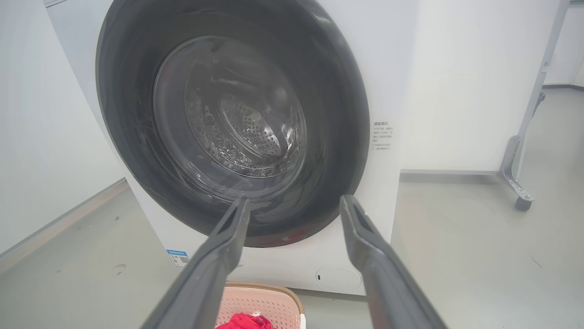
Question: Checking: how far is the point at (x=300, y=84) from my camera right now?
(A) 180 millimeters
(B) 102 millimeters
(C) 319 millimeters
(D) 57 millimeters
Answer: C

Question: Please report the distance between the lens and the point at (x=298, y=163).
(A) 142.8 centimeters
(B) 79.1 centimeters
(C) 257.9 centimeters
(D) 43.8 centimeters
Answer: D

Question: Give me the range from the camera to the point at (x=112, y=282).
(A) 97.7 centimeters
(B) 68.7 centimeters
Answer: B

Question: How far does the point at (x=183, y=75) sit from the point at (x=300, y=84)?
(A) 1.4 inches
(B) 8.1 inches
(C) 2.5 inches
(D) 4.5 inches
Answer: B

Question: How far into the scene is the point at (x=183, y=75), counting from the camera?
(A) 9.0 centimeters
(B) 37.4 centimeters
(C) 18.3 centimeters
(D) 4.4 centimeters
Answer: B

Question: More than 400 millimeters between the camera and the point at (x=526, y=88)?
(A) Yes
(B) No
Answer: A

